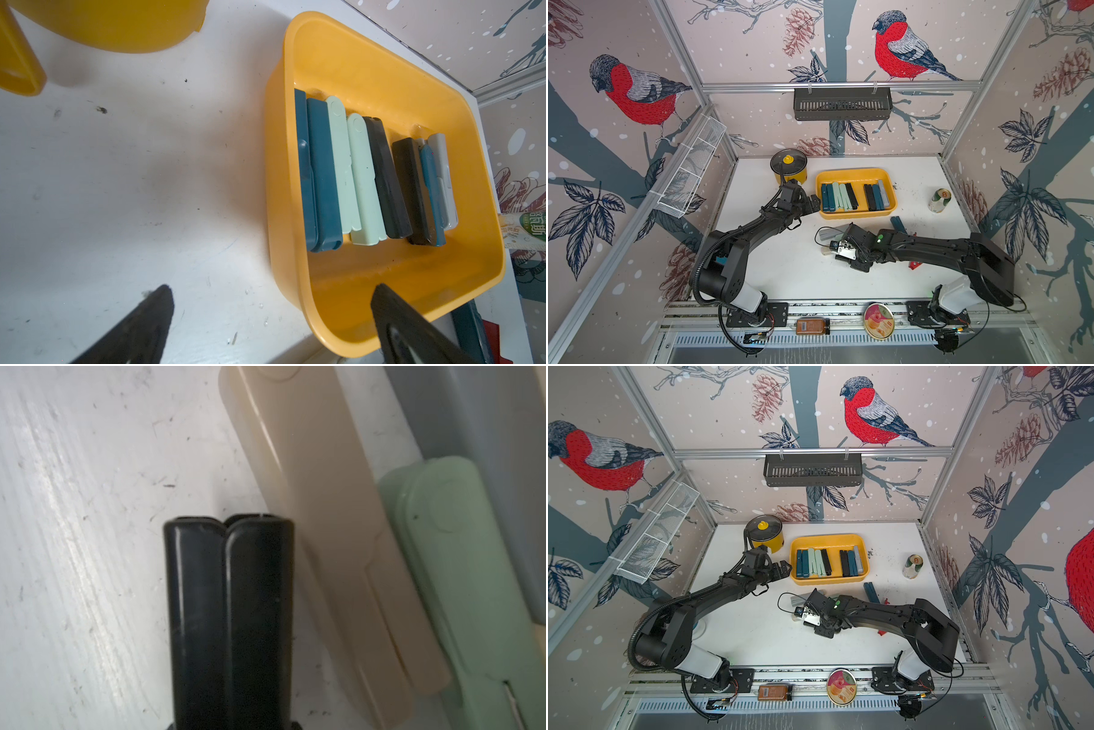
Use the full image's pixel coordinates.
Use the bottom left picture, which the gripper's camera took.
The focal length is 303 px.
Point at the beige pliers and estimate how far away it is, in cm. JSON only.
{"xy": [313, 523], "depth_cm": 9.7}
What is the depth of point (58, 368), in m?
0.10
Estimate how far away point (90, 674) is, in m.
0.12
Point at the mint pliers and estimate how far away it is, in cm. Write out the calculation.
Pixel: (459, 617)
Edges: (438, 643), (528, 611)
Size in the image = sqrt((528 - 438)**2 + (643 - 611)**2) = 96 px
Real size ~ 3.3 cm
Distance from the camera = focal length * real size / size in the image = 303 * 3.3 / 96 = 10.4 cm
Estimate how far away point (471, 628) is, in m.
0.11
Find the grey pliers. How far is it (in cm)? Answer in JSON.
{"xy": [483, 439], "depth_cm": 10.1}
